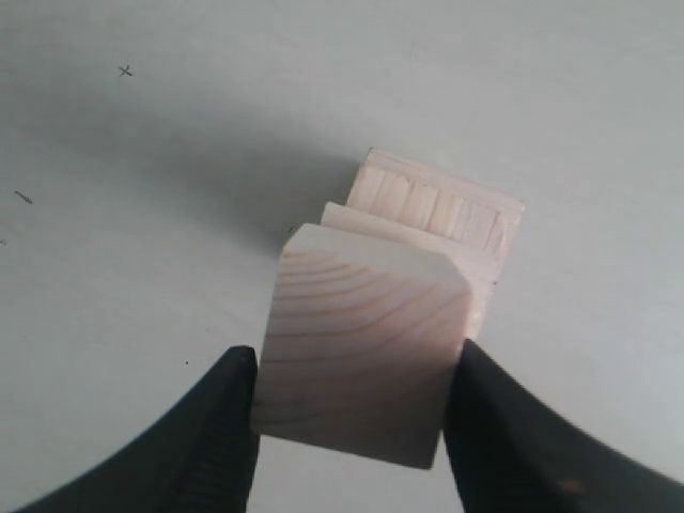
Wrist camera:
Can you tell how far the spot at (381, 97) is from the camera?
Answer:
The spot at (381, 97) appears at a camera distance of 33.1 centimeters.
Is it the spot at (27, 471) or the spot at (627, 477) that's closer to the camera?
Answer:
The nearer to the camera, of the spot at (27, 471) and the spot at (627, 477), is the spot at (627, 477).
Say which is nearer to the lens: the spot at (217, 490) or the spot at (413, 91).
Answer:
Of the two, the spot at (217, 490) and the spot at (413, 91), the one nearest the camera is the spot at (217, 490).
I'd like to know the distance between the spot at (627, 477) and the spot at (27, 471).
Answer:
The spot at (27, 471) lies at a distance from the spot at (627, 477) of about 39.1 centimeters.
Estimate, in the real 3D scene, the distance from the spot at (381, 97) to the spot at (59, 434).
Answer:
From the spot at (381, 97) to the spot at (59, 434) it is 30.1 centimeters.
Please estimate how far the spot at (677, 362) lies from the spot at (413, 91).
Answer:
The estimated distance from the spot at (413, 91) to the spot at (677, 362) is 23.2 centimeters.
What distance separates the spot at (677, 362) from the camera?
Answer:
Seen from the camera, the spot at (677, 362) lies at a depth of 32.5 centimeters.
